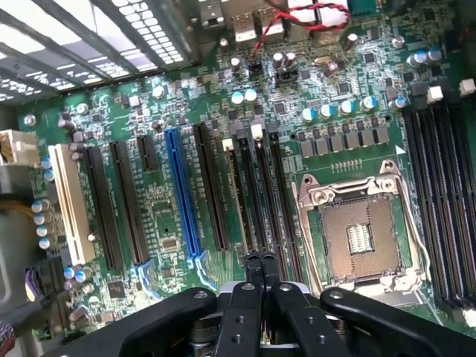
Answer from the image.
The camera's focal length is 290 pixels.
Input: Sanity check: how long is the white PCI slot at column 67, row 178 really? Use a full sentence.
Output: The overall length of the white PCI slot at column 67, row 178 works out to 8.4cm.
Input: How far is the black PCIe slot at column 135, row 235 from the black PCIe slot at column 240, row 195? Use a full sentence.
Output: Between the black PCIe slot at column 135, row 235 and the black PCIe slot at column 240, row 195, the distance is 7.9cm.
